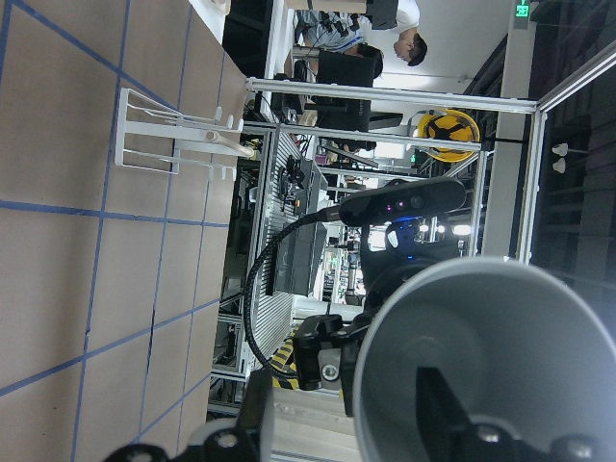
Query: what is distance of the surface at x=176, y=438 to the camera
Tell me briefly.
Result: Looks like 48 inches.
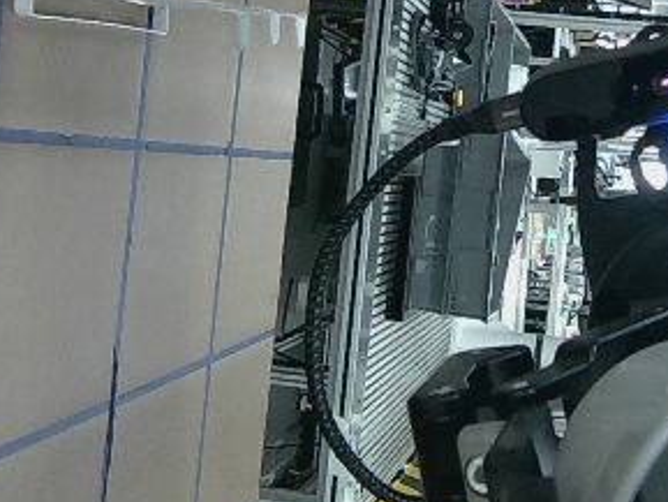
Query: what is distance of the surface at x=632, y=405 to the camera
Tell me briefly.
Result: Looks like 6 inches.
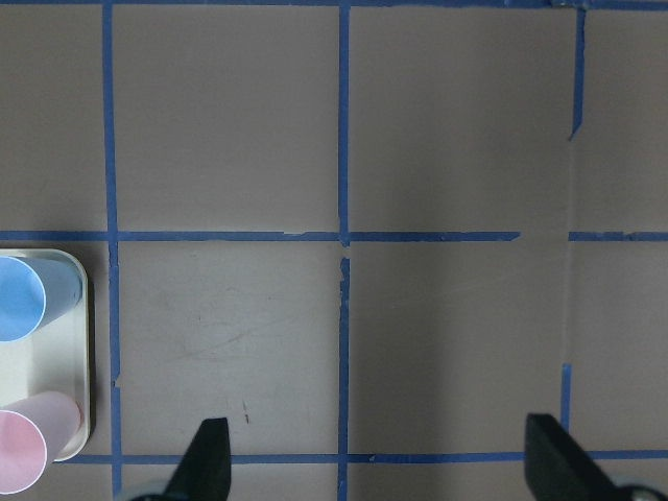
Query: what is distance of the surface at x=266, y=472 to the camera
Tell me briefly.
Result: Looks like 21 inches.
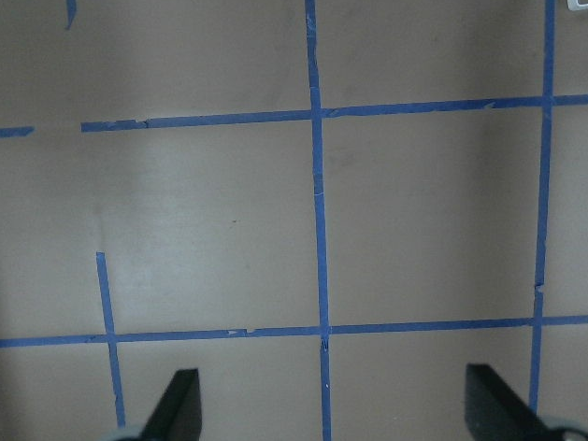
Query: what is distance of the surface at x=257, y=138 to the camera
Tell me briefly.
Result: Looks like 18 inches.
